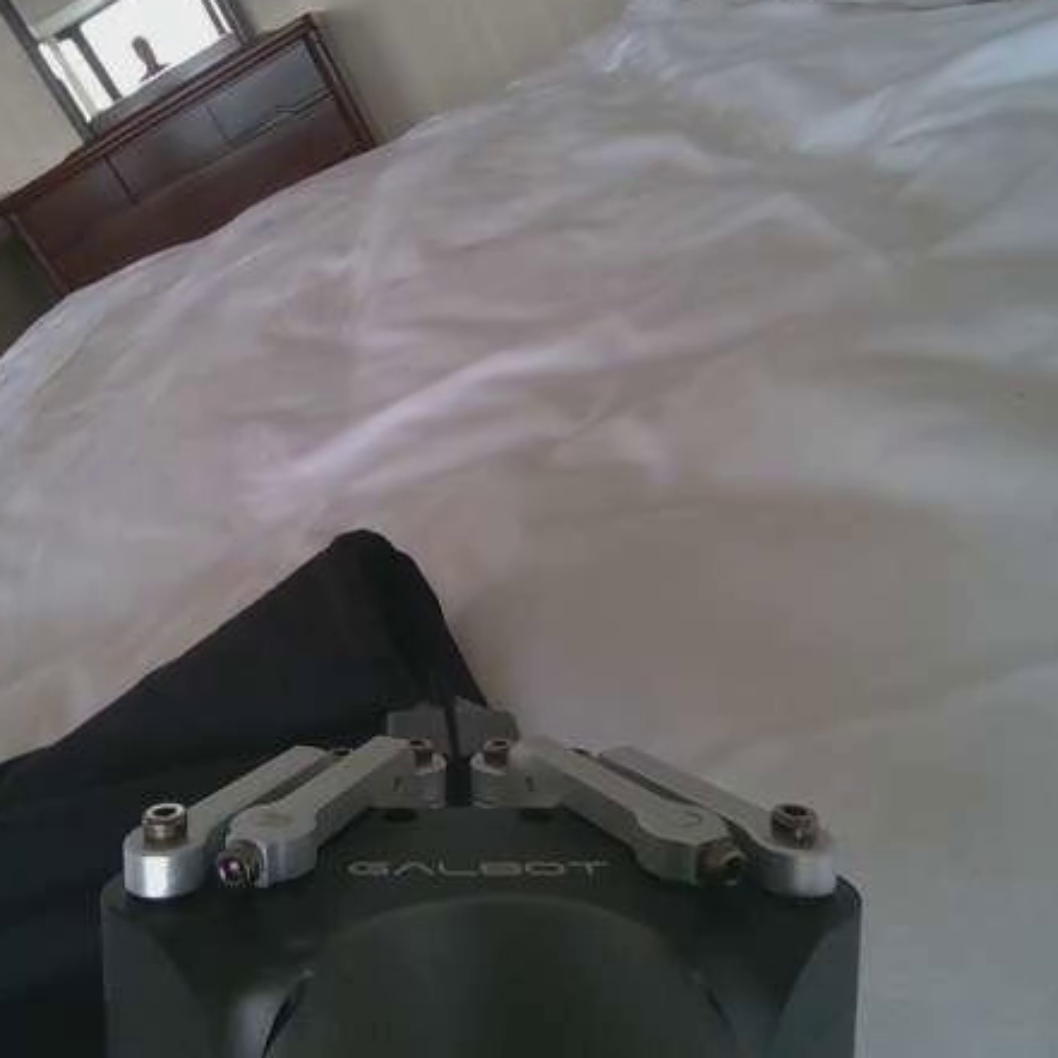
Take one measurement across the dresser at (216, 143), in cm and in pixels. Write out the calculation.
Actual size ≈ 112.8 cm
Edge pixels: (27, 243), (341, 78)
Apparent size = √((341 − 27)² + (243 − 78)²) = 355 px
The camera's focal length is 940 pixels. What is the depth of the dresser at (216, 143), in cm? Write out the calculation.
Depth = focal length × actual size / apparent size = 940 × 112.8 / 355 = 298.7 cm
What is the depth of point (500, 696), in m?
0.26
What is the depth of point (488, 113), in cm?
114.9
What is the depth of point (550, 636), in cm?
26.2
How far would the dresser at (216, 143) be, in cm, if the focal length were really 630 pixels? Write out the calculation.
Depth = focal length × actual size / apparent size = 630 × 112.8 / 355 = 200.2 cm
